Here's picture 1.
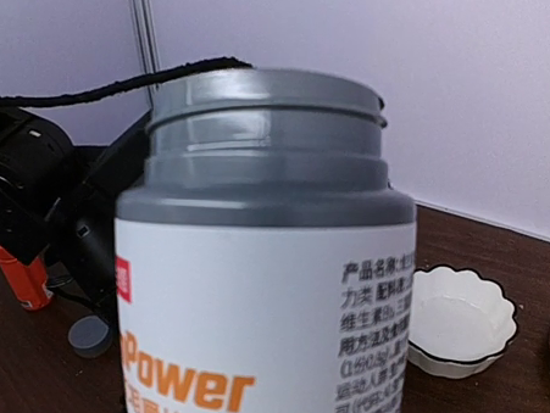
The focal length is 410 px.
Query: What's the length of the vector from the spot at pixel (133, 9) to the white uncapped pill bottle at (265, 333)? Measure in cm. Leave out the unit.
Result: 95.0
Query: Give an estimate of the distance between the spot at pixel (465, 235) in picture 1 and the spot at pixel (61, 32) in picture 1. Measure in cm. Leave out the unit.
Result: 81.3
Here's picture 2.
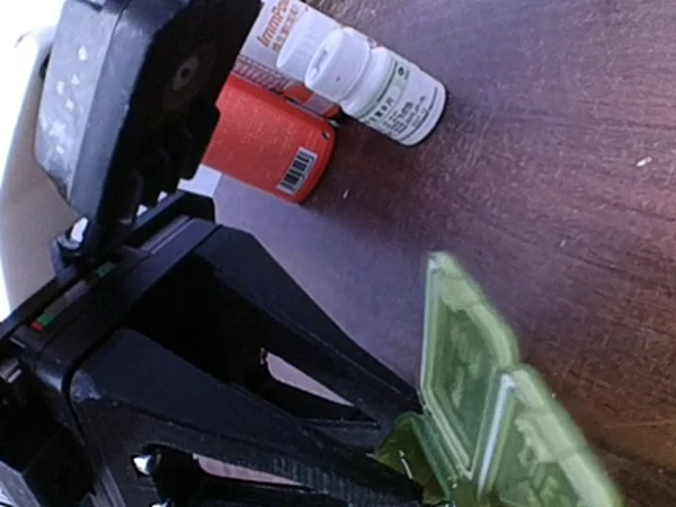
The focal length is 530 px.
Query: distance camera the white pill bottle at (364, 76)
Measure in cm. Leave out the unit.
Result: 18.8
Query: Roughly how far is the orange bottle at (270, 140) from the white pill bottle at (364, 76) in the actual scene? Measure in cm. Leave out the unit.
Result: 10.0
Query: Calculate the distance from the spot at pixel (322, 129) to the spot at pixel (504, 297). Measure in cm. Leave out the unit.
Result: 18.0
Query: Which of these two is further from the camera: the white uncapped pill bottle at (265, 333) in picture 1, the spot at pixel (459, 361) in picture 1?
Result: spot at pixel (459, 361) in picture 1
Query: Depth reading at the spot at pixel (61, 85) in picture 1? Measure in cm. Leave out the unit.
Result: 73.6
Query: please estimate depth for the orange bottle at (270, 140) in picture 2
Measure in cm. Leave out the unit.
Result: 27.6
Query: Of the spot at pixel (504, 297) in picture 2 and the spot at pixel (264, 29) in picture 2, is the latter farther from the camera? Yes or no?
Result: Yes.
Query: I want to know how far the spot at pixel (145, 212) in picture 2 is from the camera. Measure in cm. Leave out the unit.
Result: 15.5
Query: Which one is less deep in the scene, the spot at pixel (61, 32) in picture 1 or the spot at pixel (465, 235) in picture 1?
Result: spot at pixel (465, 235) in picture 1
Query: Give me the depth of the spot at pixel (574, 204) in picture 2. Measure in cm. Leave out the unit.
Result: 12.5
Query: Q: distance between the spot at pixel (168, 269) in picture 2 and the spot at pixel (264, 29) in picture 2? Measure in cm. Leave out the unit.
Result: 17.1
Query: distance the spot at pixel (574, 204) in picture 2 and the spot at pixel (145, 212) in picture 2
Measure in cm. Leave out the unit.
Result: 12.2
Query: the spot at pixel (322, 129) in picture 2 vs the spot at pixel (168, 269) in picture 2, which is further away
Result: spot at pixel (322, 129) in picture 2
